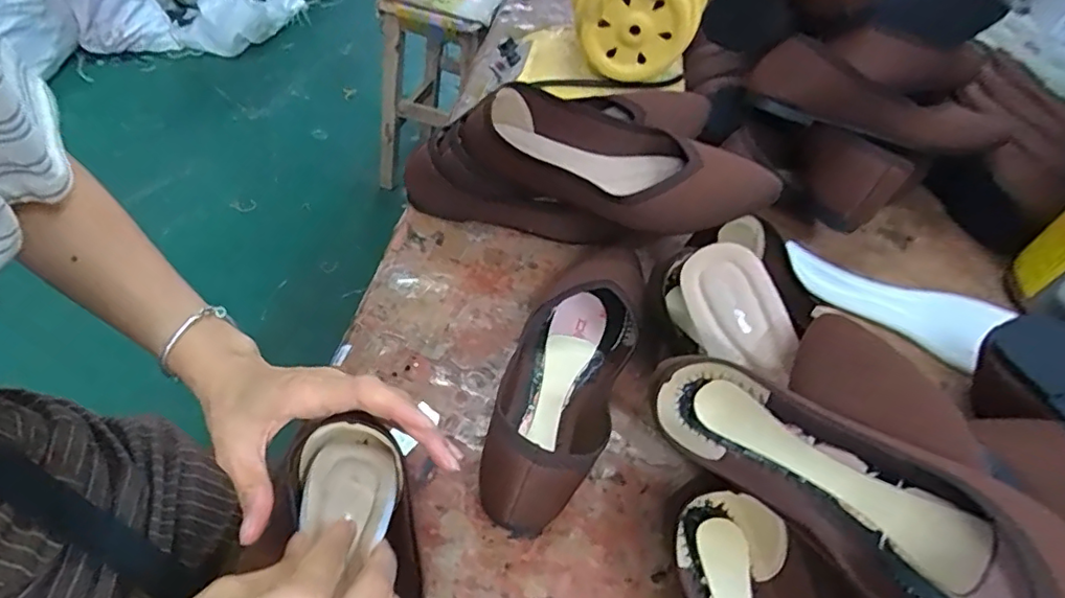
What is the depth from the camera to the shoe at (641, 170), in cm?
47.4
